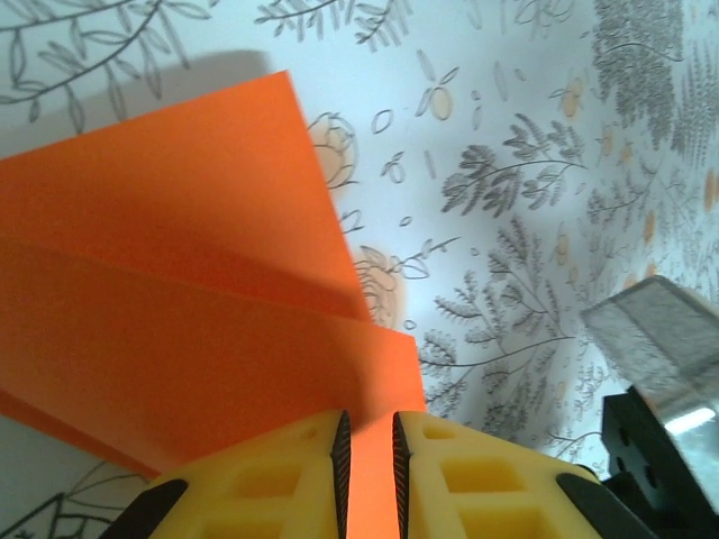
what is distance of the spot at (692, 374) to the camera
9 centimetres.

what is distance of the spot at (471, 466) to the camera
7 centimetres.

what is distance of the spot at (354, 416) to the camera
10 centimetres.

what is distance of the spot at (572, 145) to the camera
19 centimetres.

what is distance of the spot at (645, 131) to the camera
26 centimetres.

